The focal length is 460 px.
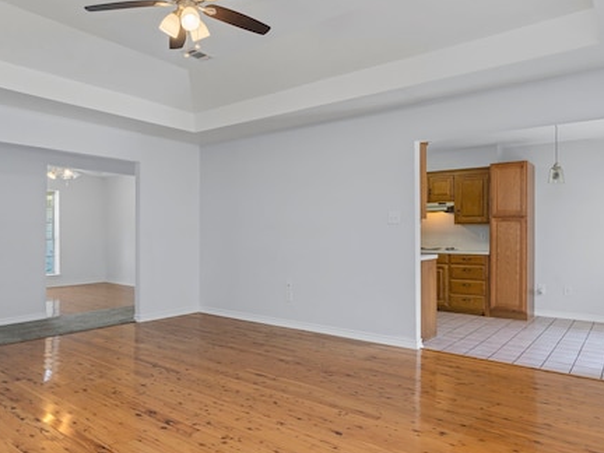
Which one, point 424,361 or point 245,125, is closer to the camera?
point 424,361

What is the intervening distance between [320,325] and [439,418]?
2583mm

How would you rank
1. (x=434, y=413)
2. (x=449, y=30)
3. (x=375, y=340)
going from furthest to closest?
(x=375, y=340) → (x=449, y=30) → (x=434, y=413)

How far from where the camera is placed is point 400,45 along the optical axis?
4.06 m

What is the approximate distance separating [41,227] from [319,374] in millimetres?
4500

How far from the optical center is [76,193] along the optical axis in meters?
10.1

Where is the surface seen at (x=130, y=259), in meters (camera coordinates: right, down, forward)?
(-3.84, 0.73, 10.07)

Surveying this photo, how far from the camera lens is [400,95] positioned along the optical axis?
450 cm

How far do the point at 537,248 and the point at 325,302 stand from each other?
3.48 m

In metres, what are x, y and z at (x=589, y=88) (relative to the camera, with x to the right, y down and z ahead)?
(2.33, -1.12, 3.88)

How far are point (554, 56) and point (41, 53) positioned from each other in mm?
4345

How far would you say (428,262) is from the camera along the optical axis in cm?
527

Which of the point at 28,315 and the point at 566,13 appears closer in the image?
the point at 566,13

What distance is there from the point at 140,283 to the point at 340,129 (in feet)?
10.7

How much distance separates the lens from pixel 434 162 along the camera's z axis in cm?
759

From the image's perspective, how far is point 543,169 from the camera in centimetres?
687

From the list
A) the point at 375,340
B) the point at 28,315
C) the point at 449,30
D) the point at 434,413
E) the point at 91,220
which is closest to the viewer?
the point at 434,413

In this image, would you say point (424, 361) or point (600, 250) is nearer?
point (424, 361)

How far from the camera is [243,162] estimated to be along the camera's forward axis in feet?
20.7

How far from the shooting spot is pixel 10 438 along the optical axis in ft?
8.48

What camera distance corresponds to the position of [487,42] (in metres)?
3.81

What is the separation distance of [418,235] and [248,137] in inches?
107

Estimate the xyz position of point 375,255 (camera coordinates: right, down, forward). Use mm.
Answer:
(796, 315, 5108)
